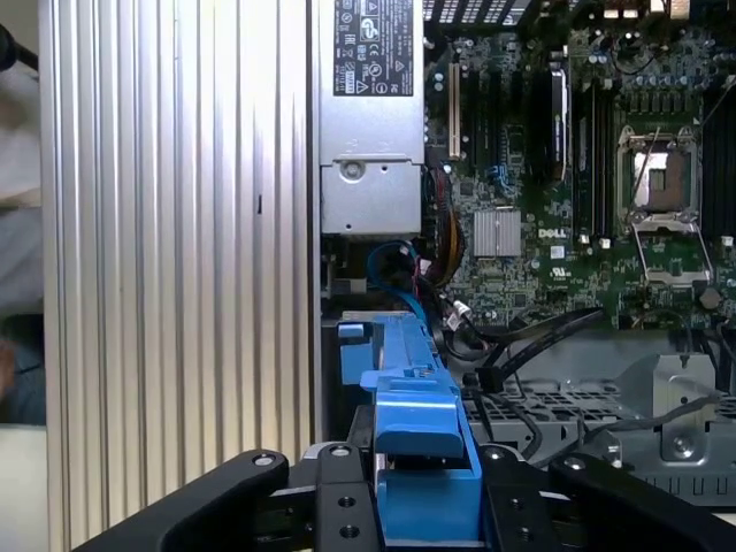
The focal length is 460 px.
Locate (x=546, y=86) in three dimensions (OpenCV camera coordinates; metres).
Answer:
(0.146, -0.159, 0.371)

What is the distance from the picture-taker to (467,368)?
430 millimetres

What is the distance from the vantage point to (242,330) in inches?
17.93

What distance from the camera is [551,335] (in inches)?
10.67

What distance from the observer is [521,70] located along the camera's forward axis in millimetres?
421

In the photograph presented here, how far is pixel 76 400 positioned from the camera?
45.2 centimetres

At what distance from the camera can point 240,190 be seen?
451mm

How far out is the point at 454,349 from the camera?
17.07 inches

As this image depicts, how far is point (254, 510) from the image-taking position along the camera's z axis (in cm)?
10.0

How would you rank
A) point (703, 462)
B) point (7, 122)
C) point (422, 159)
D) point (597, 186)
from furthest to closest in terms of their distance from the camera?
1. point (7, 122)
2. point (597, 186)
3. point (703, 462)
4. point (422, 159)

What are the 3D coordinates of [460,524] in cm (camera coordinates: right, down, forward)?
(2.0, 5.4, 10.0)

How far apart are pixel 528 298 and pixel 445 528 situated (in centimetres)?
36.0

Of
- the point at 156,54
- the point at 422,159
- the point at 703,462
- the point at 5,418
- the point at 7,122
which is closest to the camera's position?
the point at 422,159

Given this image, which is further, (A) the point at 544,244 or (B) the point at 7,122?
(B) the point at 7,122

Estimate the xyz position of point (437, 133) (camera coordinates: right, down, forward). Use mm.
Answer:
(64, -136, 421)

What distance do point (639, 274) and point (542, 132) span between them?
17.2 centimetres

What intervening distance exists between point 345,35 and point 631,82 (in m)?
0.296

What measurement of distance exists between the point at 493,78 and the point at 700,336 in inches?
12.52

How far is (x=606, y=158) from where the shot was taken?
16.38 inches

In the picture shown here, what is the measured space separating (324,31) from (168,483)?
43.6cm

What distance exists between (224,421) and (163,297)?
13.8 centimetres

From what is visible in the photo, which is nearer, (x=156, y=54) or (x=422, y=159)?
(x=422, y=159)
